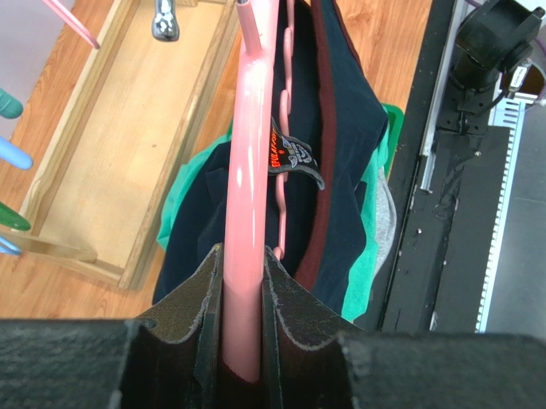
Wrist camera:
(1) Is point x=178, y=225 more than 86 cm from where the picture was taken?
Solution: No
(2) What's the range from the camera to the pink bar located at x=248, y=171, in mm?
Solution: Around 107 mm
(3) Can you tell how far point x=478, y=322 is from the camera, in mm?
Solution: Around 522 mm
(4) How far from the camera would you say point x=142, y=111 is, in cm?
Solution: Around 66.3 cm
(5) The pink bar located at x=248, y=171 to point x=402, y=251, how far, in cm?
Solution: Around 50.2 cm
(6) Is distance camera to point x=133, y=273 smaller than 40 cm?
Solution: No
